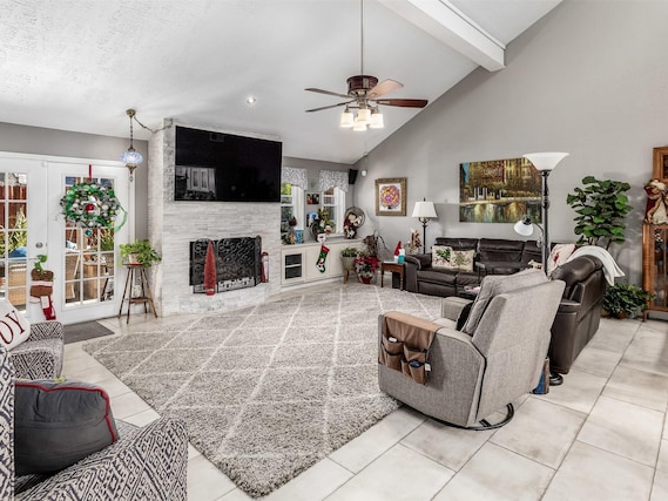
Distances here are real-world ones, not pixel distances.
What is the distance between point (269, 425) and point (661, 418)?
8.47ft

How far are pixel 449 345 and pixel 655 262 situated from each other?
4.19 m

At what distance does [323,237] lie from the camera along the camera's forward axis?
7.49 metres

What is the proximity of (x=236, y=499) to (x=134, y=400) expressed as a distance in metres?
1.41

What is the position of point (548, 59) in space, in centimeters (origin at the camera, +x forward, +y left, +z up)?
(596, -311, 277)

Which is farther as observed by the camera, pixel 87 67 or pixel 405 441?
pixel 87 67

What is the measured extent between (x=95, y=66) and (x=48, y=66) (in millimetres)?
384

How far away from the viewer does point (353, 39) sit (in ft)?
15.9

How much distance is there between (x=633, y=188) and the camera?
5378 millimetres

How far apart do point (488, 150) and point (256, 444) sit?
19.5 ft

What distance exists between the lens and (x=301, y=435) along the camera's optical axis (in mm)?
2464

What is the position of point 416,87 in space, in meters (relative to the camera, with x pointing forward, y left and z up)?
(6.44, -1.29, 2.58)

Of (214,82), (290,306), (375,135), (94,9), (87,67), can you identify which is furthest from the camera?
(375,135)

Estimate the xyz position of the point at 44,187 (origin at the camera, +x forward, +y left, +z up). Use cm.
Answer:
(456, 334, 73)

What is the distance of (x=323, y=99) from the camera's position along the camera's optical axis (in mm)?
5748

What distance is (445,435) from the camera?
2.49 m

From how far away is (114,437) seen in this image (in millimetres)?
1326

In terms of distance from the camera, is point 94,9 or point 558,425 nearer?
point 558,425

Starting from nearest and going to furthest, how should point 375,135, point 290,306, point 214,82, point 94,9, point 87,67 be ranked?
point 94,9 < point 87,67 < point 214,82 < point 290,306 < point 375,135

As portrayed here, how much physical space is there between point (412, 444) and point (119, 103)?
4.51 metres

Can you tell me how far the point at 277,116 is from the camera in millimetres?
5887

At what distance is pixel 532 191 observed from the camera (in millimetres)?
6317

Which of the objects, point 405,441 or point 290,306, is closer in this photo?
point 405,441
